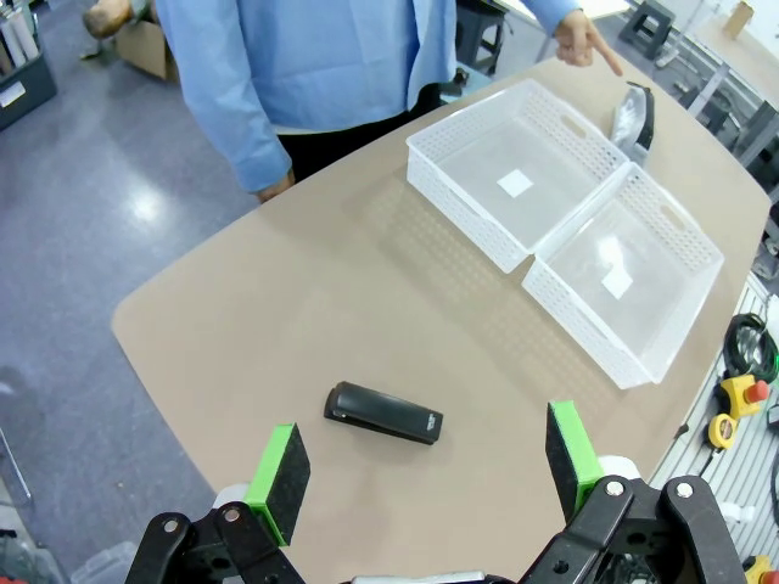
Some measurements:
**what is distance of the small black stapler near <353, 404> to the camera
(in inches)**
16.0in

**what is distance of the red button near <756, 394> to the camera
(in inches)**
23.2in

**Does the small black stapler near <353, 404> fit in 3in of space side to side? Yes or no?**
yes

